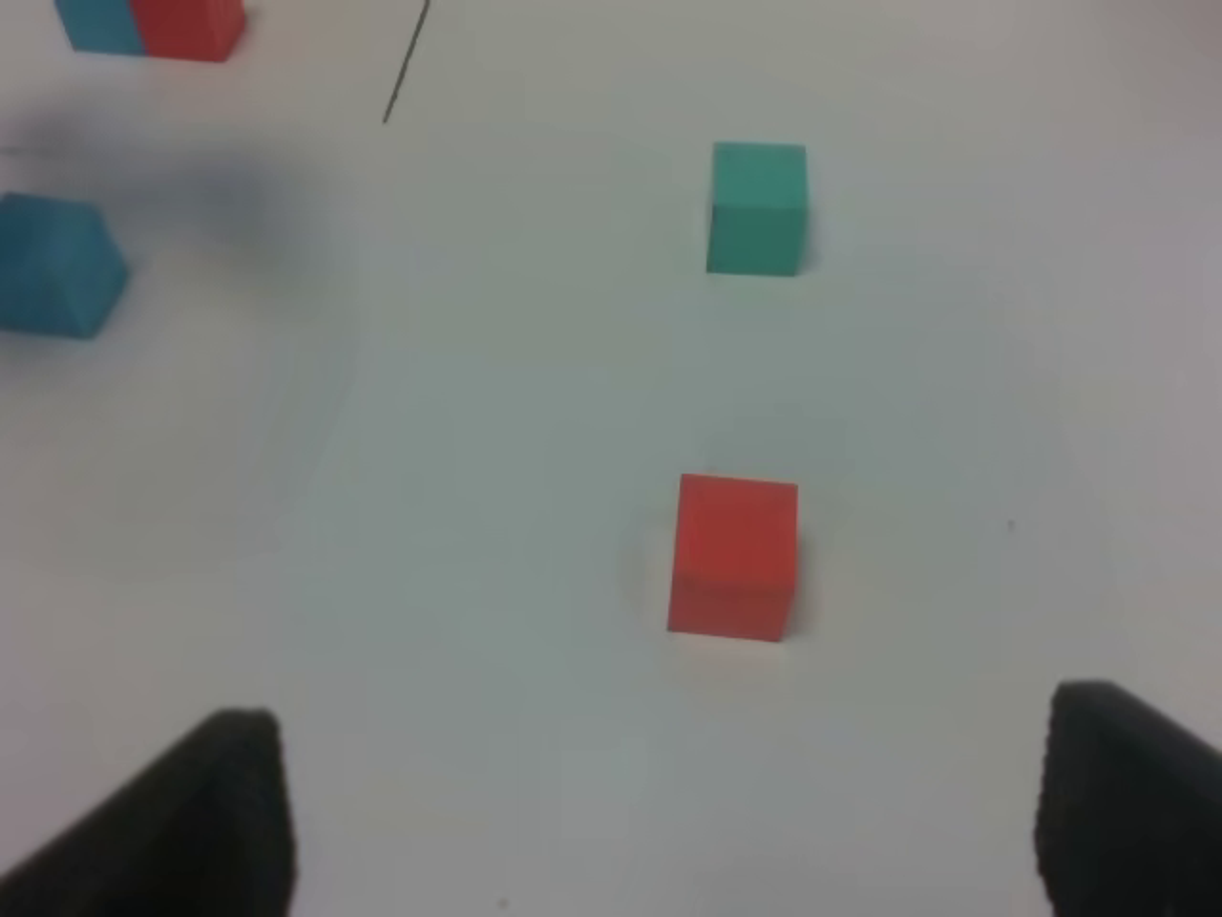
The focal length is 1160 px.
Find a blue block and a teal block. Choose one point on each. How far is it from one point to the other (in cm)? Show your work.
Blue block: pixel (58, 264), depth ≈ 46.0 cm
Teal block: pixel (758, 209), depth ≈ 49.3 cm
Gap across the image ≈ 28.0 cm
Depth gap = 49.3 − 46.0 = 3.3 cm
Straight-line distance = √(gap across the image² + depth gap²) = √(28.0² + 3.3²) = 28.2 cm
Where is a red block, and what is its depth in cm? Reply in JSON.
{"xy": [736, 554], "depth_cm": 37.7}
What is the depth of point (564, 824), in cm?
36.3
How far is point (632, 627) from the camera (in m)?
0.407
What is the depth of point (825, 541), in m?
0.433
